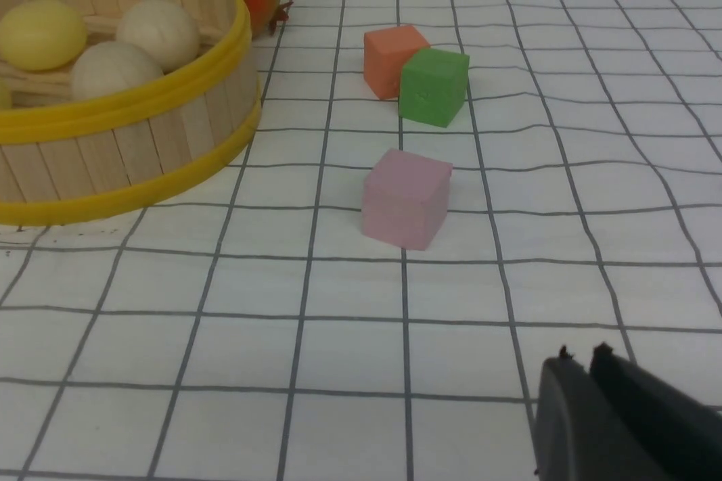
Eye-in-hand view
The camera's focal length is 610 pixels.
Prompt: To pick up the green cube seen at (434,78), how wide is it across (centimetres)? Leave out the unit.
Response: 4.5

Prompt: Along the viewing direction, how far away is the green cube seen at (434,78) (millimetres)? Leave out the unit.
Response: 387

